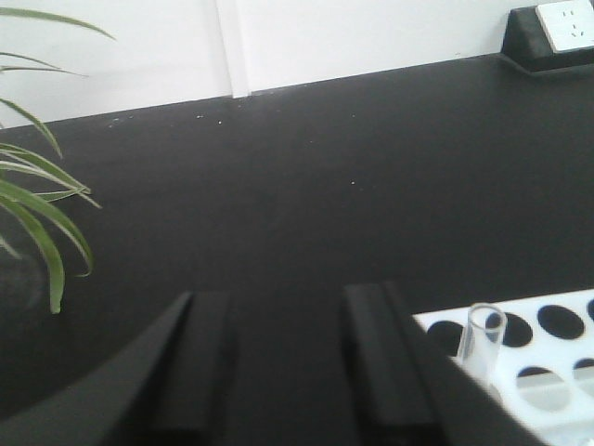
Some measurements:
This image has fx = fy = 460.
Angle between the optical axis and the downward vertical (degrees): 48
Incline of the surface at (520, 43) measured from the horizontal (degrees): 81
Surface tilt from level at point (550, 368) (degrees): 7
